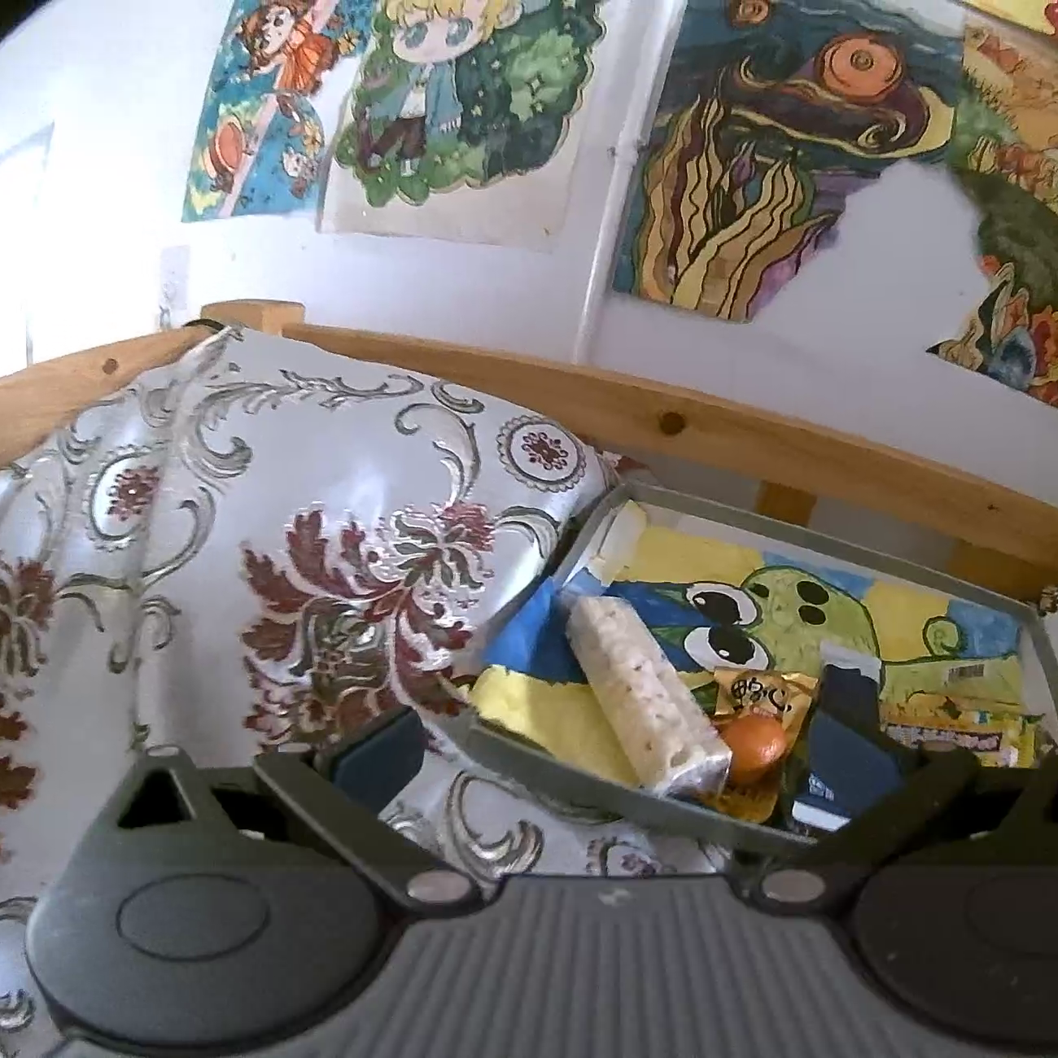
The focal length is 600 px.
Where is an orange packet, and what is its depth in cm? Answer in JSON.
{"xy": [763, 717], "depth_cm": 29.3}
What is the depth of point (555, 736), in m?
0.300
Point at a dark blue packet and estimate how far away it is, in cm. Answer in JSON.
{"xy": [845, 745], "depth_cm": 11.2}
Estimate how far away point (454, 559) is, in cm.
33.2
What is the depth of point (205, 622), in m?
0.242
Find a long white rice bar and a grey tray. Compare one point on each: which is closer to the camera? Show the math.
Long white rice bar: at (645, 692), depth ≈ 29.6 cm
Grey tray: at (1054, 676), depth ≈ 34.8 cm
Comparison: 29.6 < 34.8
Closer: long white rice bar
